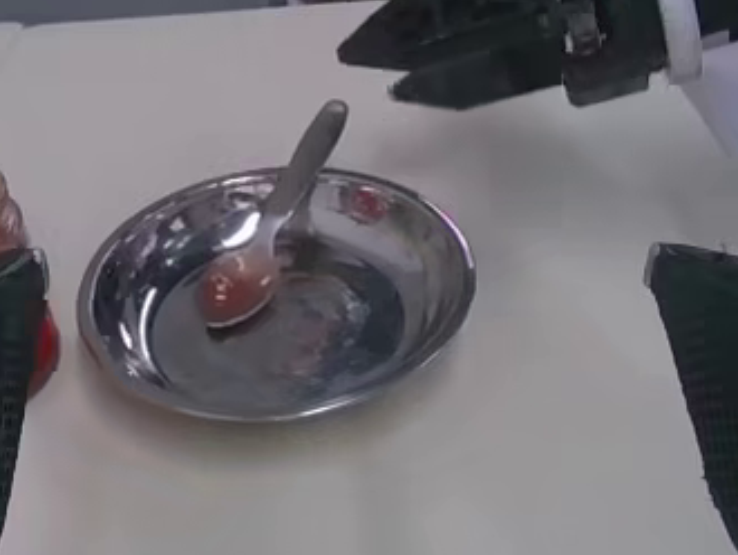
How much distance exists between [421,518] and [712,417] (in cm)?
17.8

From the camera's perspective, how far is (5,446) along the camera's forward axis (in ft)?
0.274

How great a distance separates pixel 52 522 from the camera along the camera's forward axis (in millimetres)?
262

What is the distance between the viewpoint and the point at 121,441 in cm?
28.6

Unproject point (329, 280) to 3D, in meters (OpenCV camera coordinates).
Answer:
(-0.015, 0.001, 0.338)

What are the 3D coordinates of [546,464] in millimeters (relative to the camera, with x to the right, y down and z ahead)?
(52, 55, 275)

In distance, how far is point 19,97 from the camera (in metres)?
0.506

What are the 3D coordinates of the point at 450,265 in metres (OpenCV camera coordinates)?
(0.028, -0.005, 0.317)

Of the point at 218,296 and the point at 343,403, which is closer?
the point at 343,403

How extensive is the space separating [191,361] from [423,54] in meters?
0.135

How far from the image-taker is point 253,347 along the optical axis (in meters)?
0.315

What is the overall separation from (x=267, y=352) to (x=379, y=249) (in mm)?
61

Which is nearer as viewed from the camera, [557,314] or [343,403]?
[343,403]

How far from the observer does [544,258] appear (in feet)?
1.149

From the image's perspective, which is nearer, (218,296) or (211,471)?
(211,471)

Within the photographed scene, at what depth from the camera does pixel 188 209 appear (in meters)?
0.345

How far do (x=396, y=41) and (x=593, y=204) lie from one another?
0.387 ft

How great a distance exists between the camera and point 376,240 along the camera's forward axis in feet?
1.126

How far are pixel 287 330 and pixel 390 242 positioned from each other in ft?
0.173

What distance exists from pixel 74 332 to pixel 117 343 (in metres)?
0.039

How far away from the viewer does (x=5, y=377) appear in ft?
0.276
